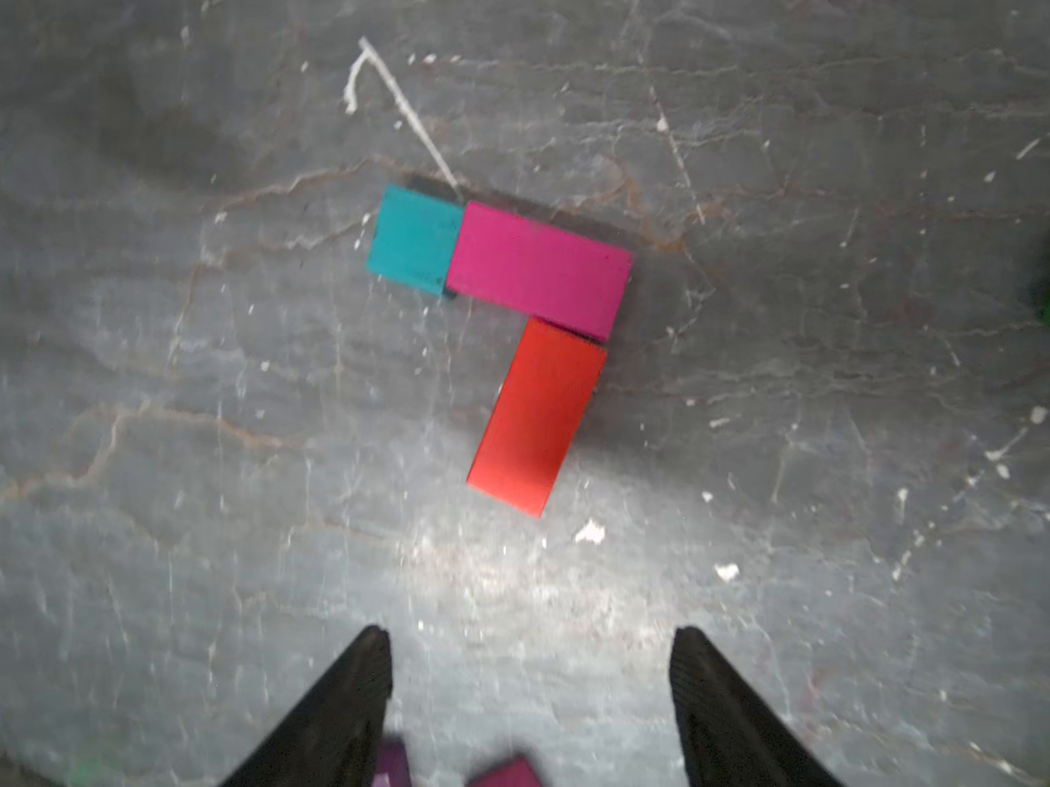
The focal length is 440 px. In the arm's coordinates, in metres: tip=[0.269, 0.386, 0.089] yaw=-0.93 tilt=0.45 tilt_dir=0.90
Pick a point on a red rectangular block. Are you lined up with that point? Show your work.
Red rectangular block: pixel (538, 415)
Where the gripper would land: (569, 528)
Gap right in the picture ≈ -0.010 m
Gap up in the picture ≈ 0.042 m
Picture right, in the arm's axes = (cos(yaw), sin(yaw)) = (cos(-0.93), sin(-0.93)) = (0.598, -0.802)
Picture up, in the arm's axes = (-sin(yaw), cos(yaw)) = (0.802, 0.598)
Move = gap right · picture right + gap up · picture up = -0.010 · (0.598, -0.802) + 0.042 · (0.802, 0.598) = (0.028, 0.033) m
Goal = tip + move = (0.269, 0.386) + (0.028, 0.033) = (0.297, 0.419) m
Distance to move = √(0.028² + 0.033²) = 0.043 m
Lined up (within 0.02 m)? 0.043 ≥ 0.02, so no
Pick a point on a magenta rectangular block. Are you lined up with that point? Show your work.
Magenta rectangular block: pixel (538, 269)
Where the gripper would land: (569, 528)
Gap right in the picture ≈ -0.009 m
Gap up in the picture ≈ 0.089 m
Picture right, in the arm's axes = (cos(yaw), sin(yaw)) = (cos(-0.93), sin(-0.93)) = (0.598, -0.802)
Picture up, in the arm's axes = (-sin(yaw), cos(yaw)) = (0.802, 0.598)
Move = gap right · picture right + gap up · picture up = -0.009 · (0.598, -0.802) + 0.089 · (0.802, 0.598) = (0.066, 0.060) m
Goal = tip + move = (0.269, 0.386) + (0.066, 0.060) = (0.335, 0.446) m
Distance to move = √(0.066² + 0.060²) = 0.089 m
Lined up (within 0.02 m)? 0.089 ≥ 0.02, so no
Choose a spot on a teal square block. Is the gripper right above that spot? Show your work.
Teal square block: pixel (415, 240)
Where the gripper would land: (569, 528)
Gap right in the picture ≈ -0.054 m
Gap up in the picture ≈ 0.100 m
Picture right, in the arm's axes = (cos(yaw), sin(yaw)) = (cos(-0.93), sin(-0.93)) = (0.598, -0.802)
Picture up, in the arm's axes = (-sin(yaw), cos(yaw)) = (0.802, 0.598)
Move = gap right · picture right + gap up · picture up = -0.054 · (0.598, -0.802) + 0.100 · (0.802, 0.598) = (0.048, 0.103) m
Goal = tip + move = (0.269, 0.386) + (0.048, 0.103) = (0.317, 0.489) m
Distance to move = √(0.048² + 0.103²) = 0.114 m
Lined up (within 0.02 m)? 0.114 ≥ 0.02, so no
